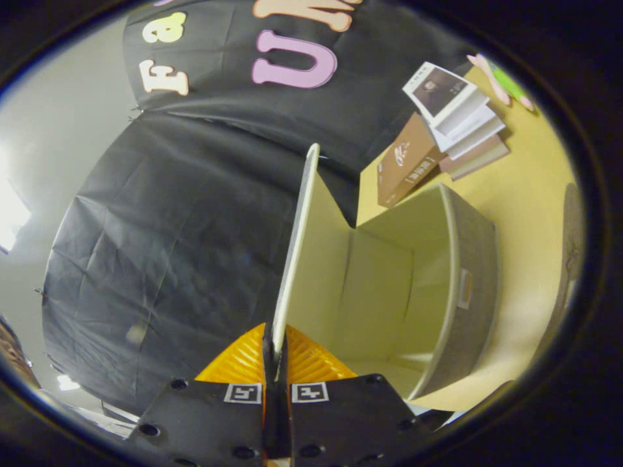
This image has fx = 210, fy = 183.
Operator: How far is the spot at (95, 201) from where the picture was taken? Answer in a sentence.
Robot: The camera is separated from the spot at (95, 201) by 630 mm.
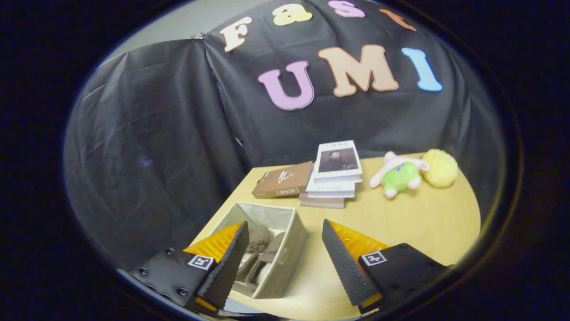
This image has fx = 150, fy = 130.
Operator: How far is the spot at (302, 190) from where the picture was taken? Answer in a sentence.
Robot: The camera is separated from the spot at (302, 190) by 544 mm.
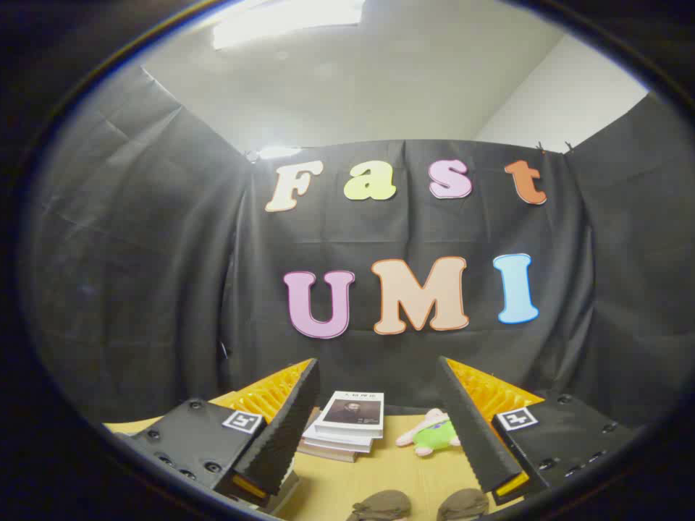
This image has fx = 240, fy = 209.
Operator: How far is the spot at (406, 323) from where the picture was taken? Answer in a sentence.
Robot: The camera is separated from the spot at (406, 323) by 865 mm.
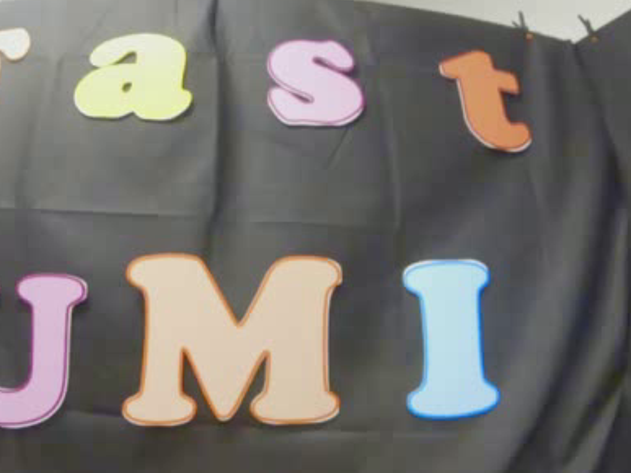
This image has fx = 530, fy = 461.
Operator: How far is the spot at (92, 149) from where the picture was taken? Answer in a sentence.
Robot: The camera is separated from the spot at (92, 149) by 988 mm.
